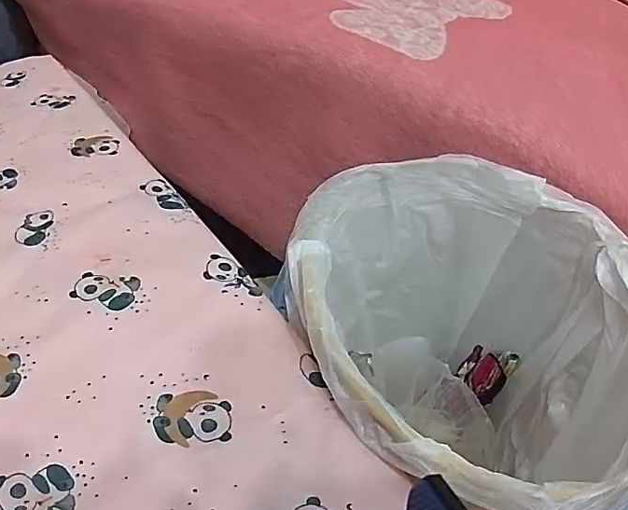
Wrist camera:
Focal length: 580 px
Question: Relative to the camera, is pixel column 66, row 476 nearer than pixel column 353, row 267? Return JSON.
Answer: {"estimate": true}

Question: Length of the straight line joining pixel column 317, row 177 and pixel column 358, row 418? (in millimetres) Return JSON.
Answer: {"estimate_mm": 313}

Question: Can you tell how far pixel column 62, row 313 is from the camera? (in millimetres) Return JSON.
Answer: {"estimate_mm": 273}

Question: What distance separates pixel column 615, row 286 from the camera? (in millimetres) Return JSON.
Answer: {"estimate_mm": 353}

Question: Which of these is closer to the viewer: pixel column 317, row 177 or pixel column 579, row 325? Return JSON.
Answer: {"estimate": "pixel column 579, row 325"}

Question: Compute the depth of pixel column 358, row 418 in camera coordinates. (in millimetres) Return JSON.
Answer: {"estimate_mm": 248}

Question: Work out how far pixel column 66, row 476 is from pixel column 62, row 313. (in millimetres) Return JSON.
Answer: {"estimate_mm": 93}

Question: distance pixel column 353, row 267 and pixel column 579, row 325
(in millimetres) Return JSON.
Answer: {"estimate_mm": 177}

